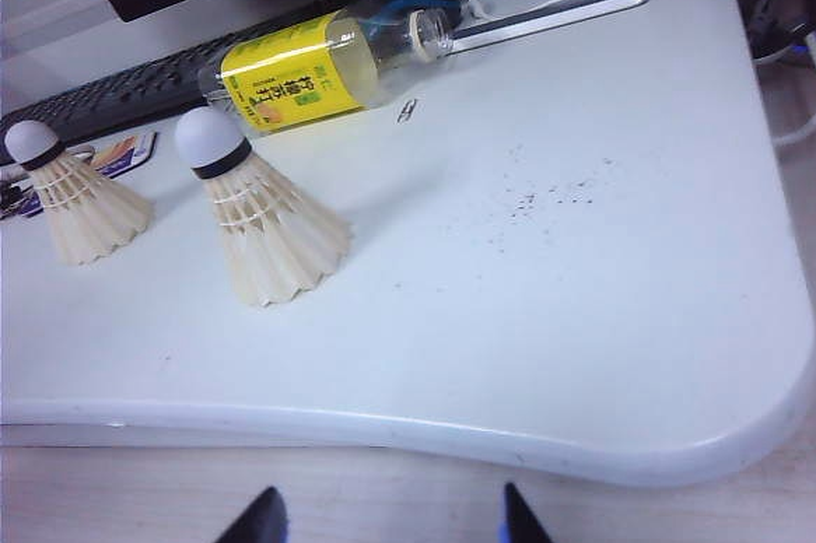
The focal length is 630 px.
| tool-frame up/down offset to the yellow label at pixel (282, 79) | Down: 4.3 cm. |
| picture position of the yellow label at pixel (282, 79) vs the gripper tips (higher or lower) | Higher. |
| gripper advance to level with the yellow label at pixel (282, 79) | 34.6 cm. |
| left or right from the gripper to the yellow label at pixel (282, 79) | Left. |
